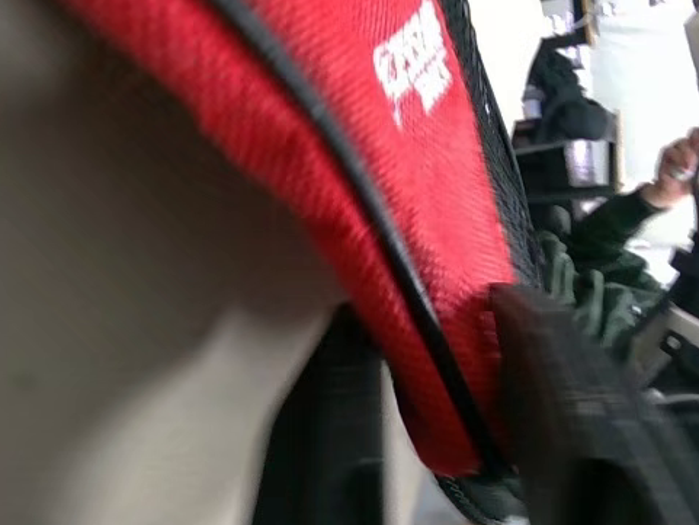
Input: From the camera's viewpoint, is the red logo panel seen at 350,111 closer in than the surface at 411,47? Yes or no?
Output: yes
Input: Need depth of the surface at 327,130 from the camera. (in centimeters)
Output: ~6.4 cm
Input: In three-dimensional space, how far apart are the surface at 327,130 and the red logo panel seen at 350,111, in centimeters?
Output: ~0.5 cm
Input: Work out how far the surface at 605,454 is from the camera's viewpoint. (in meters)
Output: ~0.060 m
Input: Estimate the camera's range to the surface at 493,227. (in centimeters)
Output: ~10.8 cm
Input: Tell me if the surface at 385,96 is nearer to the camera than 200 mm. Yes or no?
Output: yes
